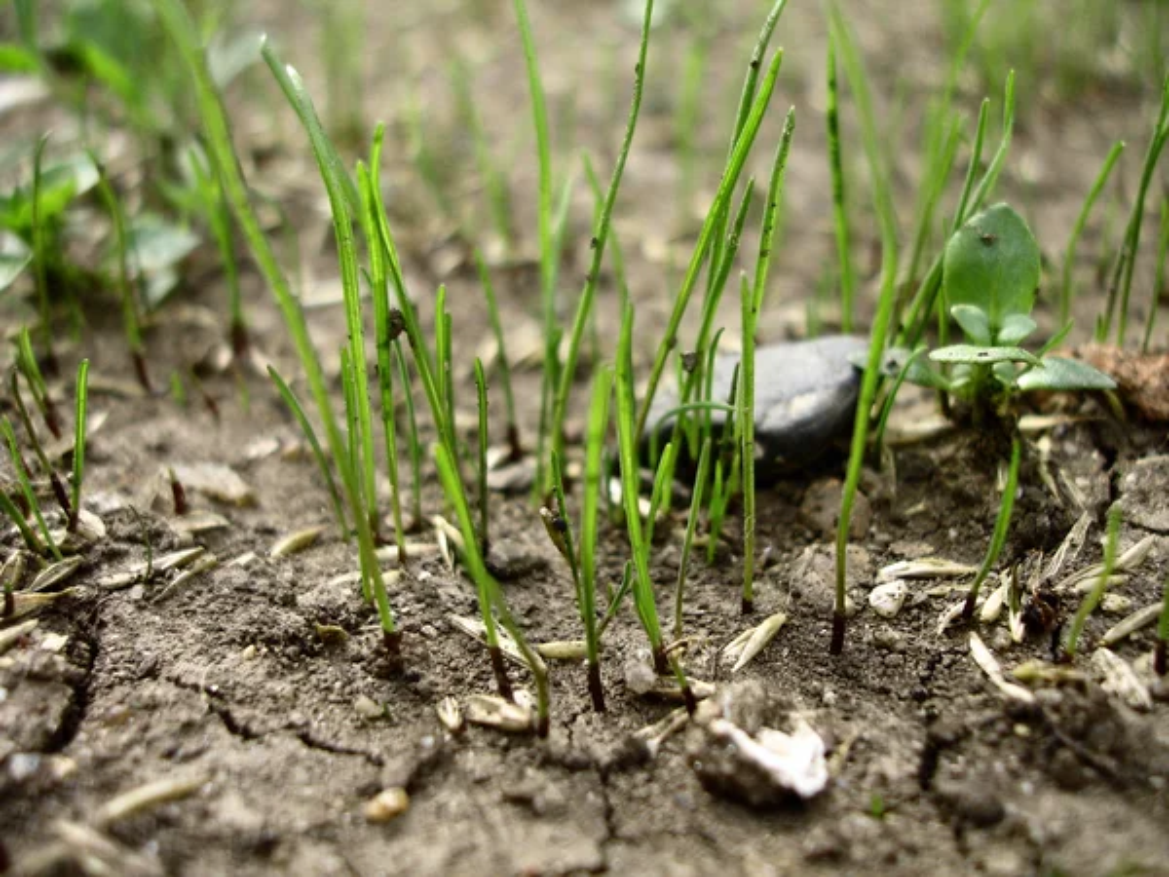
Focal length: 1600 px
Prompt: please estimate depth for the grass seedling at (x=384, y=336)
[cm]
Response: Roughly 11.5 cm.

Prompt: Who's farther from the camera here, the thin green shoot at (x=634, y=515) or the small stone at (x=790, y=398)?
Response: The small stone.

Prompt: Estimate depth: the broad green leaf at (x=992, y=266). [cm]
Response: Roughly 12.8 cm.

